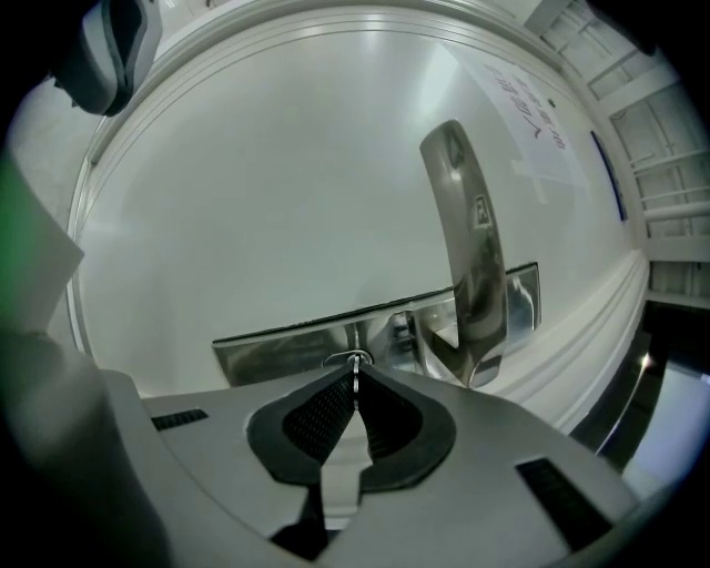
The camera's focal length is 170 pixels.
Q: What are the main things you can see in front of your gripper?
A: A white door, a lever handle, a lock plate, a key and a paper sign.
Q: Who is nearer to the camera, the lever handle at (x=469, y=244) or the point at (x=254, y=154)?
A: the lever handle at (x=469, y=244)
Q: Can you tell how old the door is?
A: No, I can't tell the door's age from this photo.
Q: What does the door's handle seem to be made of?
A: It seems to be made of shiny metal.
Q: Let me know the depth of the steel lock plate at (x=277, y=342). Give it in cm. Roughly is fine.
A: 12 cm
